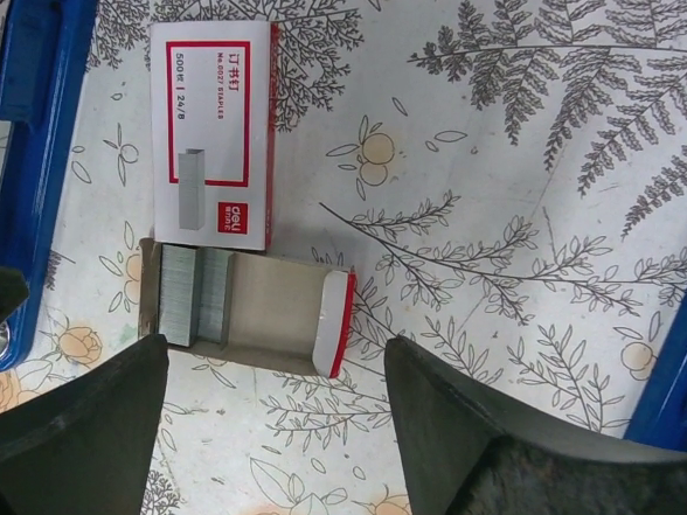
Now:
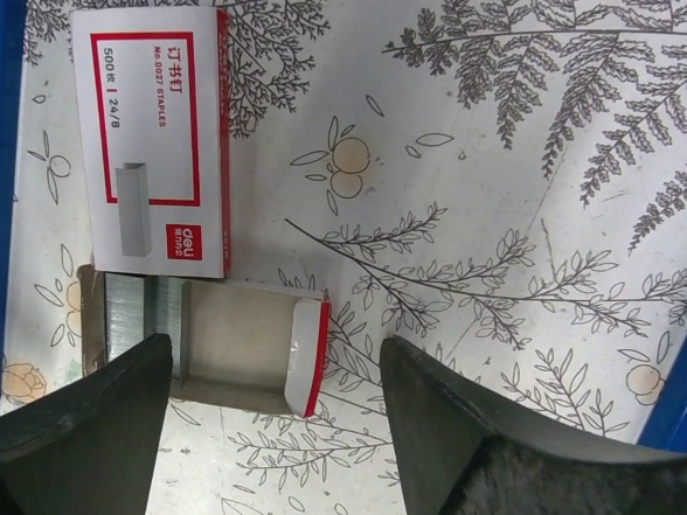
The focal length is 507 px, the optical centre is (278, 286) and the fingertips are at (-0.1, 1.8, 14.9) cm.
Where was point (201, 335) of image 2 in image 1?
[241, 303]
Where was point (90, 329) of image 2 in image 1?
[146, 296]
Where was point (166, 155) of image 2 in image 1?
[221, 143]
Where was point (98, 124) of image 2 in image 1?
[167, 116]
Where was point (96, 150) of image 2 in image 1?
[163, 137]
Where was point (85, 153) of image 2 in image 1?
[154, 140]
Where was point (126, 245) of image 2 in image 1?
[183, 220]
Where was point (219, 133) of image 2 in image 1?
[267, 127]
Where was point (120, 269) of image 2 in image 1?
[176, 240]
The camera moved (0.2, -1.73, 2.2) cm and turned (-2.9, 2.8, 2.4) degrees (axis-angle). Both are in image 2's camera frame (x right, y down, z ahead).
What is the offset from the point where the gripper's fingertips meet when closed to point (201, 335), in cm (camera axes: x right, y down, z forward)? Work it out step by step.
Match in image 1: (241, 303)
Lens distortion: small
With the camera's turn undone = (241, 303) rotated by (2.9, -2.8, -2.4) degrees = (216, 279)
Parallax in y = 279 - 335 = -56 px
Pixels from centre = 279 - 286 = -7 px
Depth = (focal length * move down - pixels from centre * move ahead) / parallax = (507 * (-1.73) - (-7) * 2.2) / (-56) = (-877.11 - (-15.4)) / (-56) = -861.71 / (-56) = 15.4 cm
Right of the camera = (x - centre x) * depth / focal length = (201 - 278) * 15.4 / 507 = -2.3 cm
Down from the camera = (y - centre y) * depth / focal length = (335 - 286) * 15.4 / 507 = 1.5 cm
Offset = (right, down, depth) - fingertips = (-2.3, 1.5, 15.4) - (-0.1, 1.8, 14.9) = (-2.2, -0.3, 0.5) cm
Between the fingers? maybe
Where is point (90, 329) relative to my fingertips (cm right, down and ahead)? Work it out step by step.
Match in image 1: (146, 296)
Lens distortion: small
With the camera's turn undone = (146, 296) rotated by (2.9, -2.8, -2.4) degrees = (119, 276)
Parallax in y = 276 - 329 = -53 px
Pixels from centre = 276 - 286 = -10 px
Depth = (focal length * move down - pixels from centre * move ahead) / parallax = (507 * (-1.73) - (-10) * 2.2) / (-53) = (-877.11 - (-22)) / (-53) = -855.11 / (-53) = 16.1 cm
Right of the camera = (x - centre x) * depth / focal length = (90 - 278) * 16.1 / 507 = -6.0 cm
Down from the camera = (y - centre y) * depth / focal length = (329 - 286) * 16.1 / 507 = 1.4 cm
Offset = (right, down, depth) - fingertips = (-6.0, 1.4, 16.1) - (-0.1, 1.8, 14.9) = (-5.9, -0.4, 1.2) cm
Between the fingers? no
